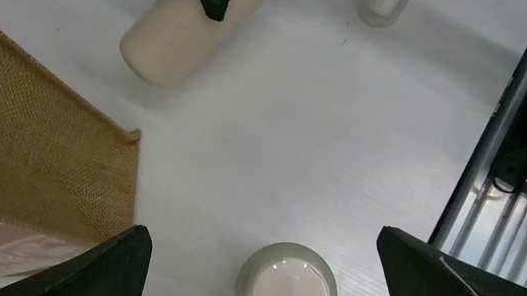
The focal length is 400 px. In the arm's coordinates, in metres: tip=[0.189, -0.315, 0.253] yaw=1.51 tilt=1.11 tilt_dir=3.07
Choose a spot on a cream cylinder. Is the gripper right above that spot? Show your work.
Cream cylinder: pixel (286, 295)
Spot straight below the gripper: (263, 257)
Offset right in the image ≈ 0.013 m
Offset up in the image ≈ -0.023 m
Image right, in the arm's axes = (cos(yaw), sin(yaw)) = (cos(1.51), sin(1.51)) = (0.061, 0.998)
Image up, in the arm's axes = (-sin(yaw), cos(yaw)) = (-0.998, 0.061)
Move = offset right × image right + offset up × image up = 0.013 × (0.061, 0.998) + (-0.023) × (-0.998, 0.061) = (0.024, 0.012) m
Target = tip + move = (0.189, -0.315) + (0.024, 0.012) = (0.213, -0.303) m
Length of the move = √(0.024² + 0.012²) = 0.027 m
Lined up (within 0.02 m)? 0.027 ≥ 0.02, so no
